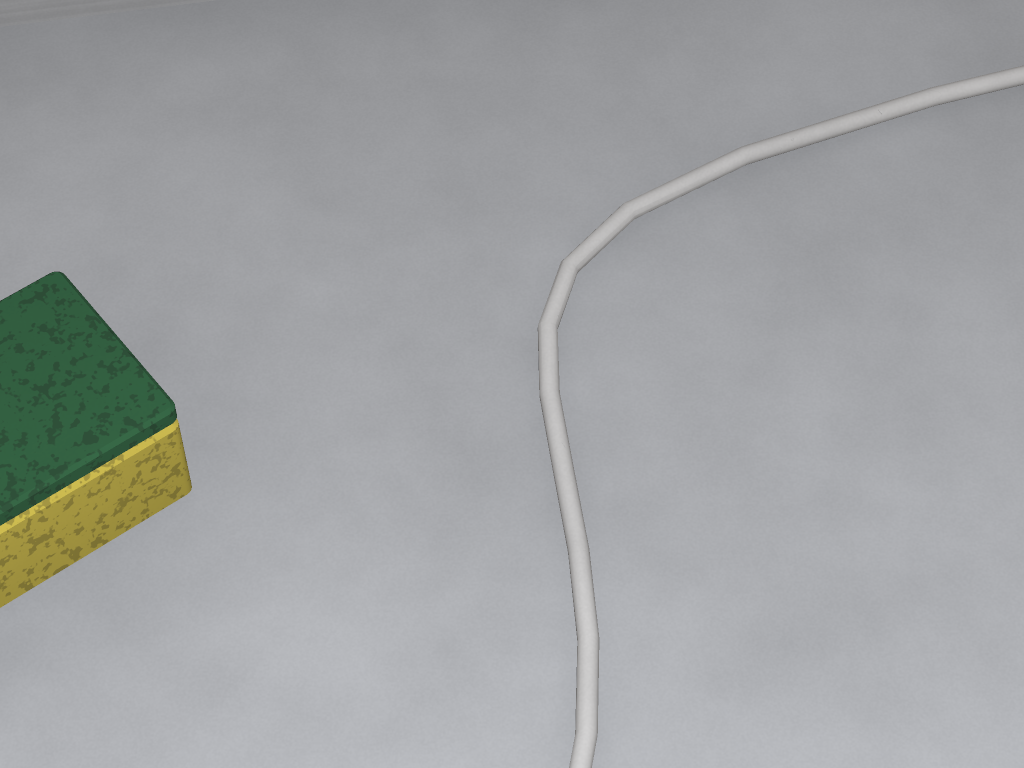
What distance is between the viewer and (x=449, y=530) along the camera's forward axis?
61.6 cm

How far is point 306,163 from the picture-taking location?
2.263 ft

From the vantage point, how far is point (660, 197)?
2.212 feet

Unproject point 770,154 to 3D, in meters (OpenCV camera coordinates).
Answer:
(0.071, -0.063, 0.685)

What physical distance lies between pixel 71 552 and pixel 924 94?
0.884 feet

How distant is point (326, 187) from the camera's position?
2.245ft

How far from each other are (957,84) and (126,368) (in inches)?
9.91

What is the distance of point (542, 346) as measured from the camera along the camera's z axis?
0.644 metres

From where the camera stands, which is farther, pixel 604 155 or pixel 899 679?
pixel 604 155

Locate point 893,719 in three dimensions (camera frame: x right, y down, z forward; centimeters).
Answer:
(9.0, 7.9, 58.2)

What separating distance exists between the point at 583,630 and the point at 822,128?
0.575ft

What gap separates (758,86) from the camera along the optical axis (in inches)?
27.74

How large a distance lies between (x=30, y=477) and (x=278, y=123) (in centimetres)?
15.8

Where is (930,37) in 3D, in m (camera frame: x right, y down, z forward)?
(0.121, -0.100, 0.715)

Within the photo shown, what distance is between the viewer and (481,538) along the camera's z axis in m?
0.614

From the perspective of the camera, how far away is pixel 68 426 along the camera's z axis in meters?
0.591

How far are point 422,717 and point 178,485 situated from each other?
0.287 ft

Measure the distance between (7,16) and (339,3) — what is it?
9.6 centimetres

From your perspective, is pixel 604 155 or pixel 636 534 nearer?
pixel 636 534

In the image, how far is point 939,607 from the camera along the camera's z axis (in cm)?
60.0
